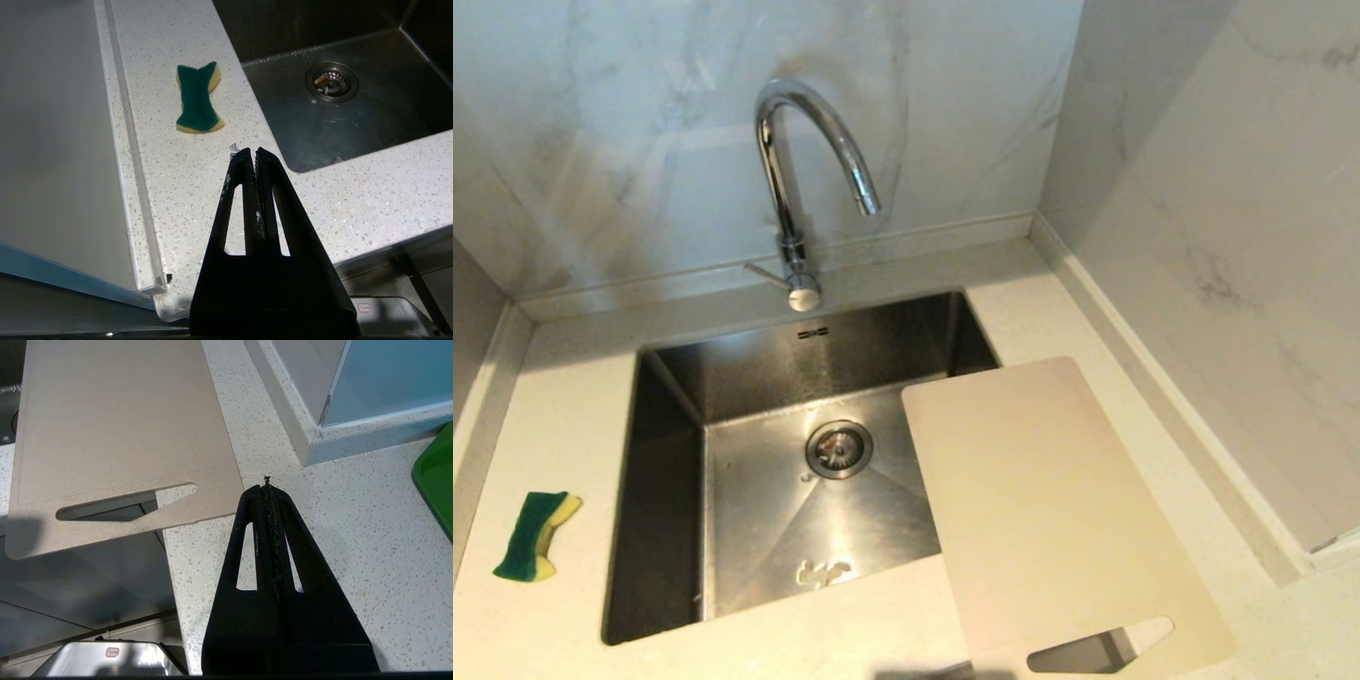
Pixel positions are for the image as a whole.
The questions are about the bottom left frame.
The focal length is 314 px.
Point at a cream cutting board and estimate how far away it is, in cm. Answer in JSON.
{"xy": [117, 428], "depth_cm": 39.7}
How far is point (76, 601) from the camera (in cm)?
69.7
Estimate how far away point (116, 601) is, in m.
0.78
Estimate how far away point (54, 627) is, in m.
0.83
